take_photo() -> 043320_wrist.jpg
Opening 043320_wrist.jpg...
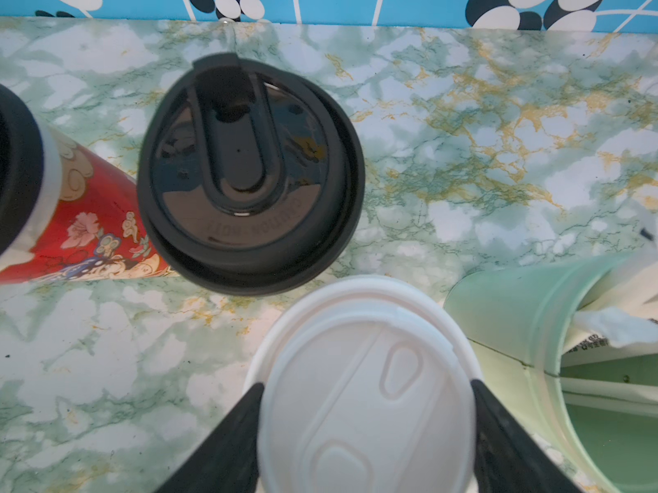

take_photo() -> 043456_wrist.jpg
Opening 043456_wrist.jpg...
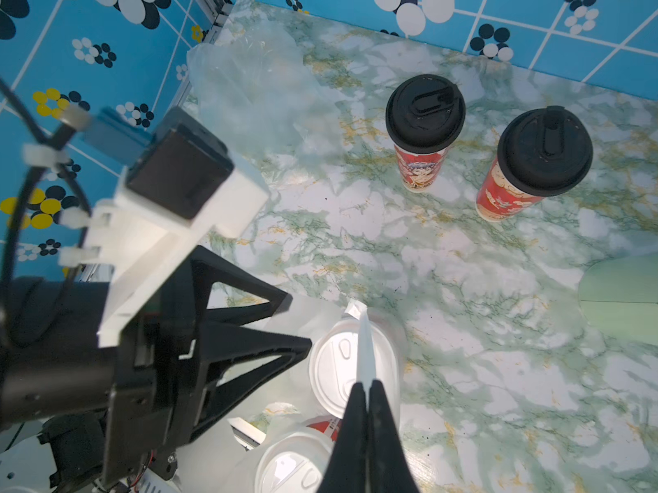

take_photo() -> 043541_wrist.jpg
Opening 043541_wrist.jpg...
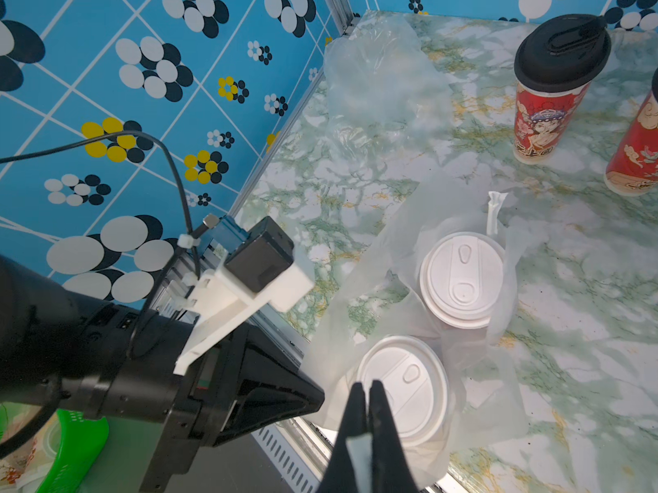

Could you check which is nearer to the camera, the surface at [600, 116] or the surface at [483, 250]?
the surface at [483, 250]
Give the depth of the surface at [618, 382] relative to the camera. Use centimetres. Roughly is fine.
30 cm
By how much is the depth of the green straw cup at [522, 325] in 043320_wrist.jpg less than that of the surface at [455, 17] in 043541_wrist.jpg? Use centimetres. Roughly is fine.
43 cm
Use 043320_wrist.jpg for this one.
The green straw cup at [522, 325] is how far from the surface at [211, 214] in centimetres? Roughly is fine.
16 cm
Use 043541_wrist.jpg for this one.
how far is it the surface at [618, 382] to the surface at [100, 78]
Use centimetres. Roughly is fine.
85 cm
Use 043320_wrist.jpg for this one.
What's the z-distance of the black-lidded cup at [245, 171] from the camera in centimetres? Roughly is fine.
10 cm
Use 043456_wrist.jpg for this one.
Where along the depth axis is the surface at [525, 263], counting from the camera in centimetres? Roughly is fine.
40 cm
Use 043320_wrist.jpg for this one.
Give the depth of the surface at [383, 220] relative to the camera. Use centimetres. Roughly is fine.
28 cm
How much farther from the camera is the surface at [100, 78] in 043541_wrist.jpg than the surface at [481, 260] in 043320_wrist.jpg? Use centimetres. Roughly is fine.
22 cm
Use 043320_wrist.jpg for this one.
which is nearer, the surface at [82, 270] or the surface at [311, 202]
the surface at [311, 202]
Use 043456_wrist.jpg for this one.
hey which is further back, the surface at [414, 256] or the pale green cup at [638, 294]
the surface at [414, 256]
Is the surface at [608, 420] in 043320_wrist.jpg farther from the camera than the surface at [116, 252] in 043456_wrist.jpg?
yes
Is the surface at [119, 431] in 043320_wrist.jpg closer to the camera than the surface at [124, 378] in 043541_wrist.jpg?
no
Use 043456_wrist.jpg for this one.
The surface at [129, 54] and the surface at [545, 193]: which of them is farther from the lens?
the surface at [129, 54]
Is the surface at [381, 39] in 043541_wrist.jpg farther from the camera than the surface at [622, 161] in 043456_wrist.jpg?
yes
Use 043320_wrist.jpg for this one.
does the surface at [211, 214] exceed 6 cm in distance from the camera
yes
